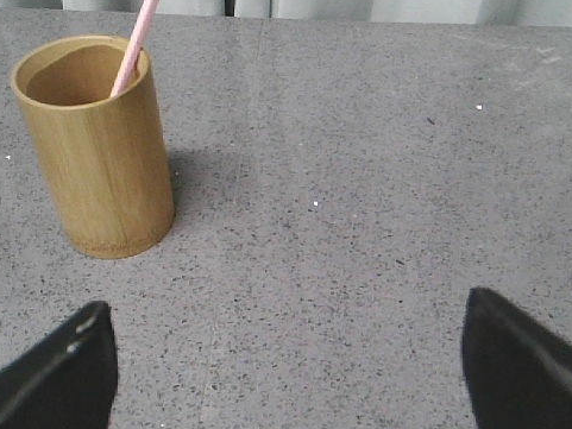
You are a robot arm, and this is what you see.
For this image, determine the depth of the point at (66,269).

15.8 inches

What depth would a depth sensor at the camera report for the point at (445,102)?

21.6 inches

Which is closest to the camera between the point at (242,265) and the point at (2,404)?

the point at (2,404)

what is distance between the point at (242,265) and the point at (66,269)

4.7 inches

Which of the point at (99,190) and the point at (262,103) is at the front, depth-wise?

the point at (99,190)

The point at (261,357) is how far from the camera?

14.1 inches

Can you measure the point at (2,404) to the point at (445,102)?

20.6 inches

